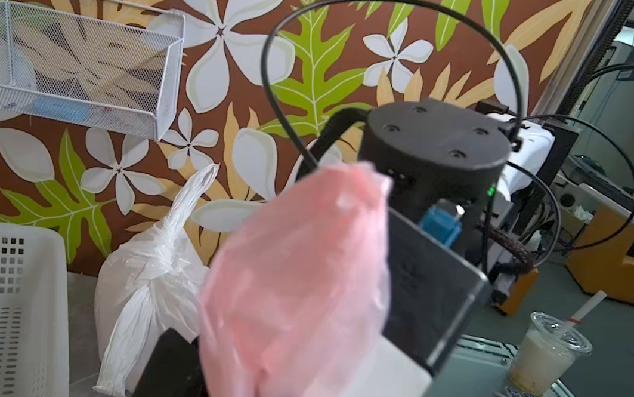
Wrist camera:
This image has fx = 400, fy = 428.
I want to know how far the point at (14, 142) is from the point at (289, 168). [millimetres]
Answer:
459 mm
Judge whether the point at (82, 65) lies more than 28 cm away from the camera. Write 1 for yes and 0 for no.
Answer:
1
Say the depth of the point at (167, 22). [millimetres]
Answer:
568 mm
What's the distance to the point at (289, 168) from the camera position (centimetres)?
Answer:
68.0 cm
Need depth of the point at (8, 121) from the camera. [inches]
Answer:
22.5 in
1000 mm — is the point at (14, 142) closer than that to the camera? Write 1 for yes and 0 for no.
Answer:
1
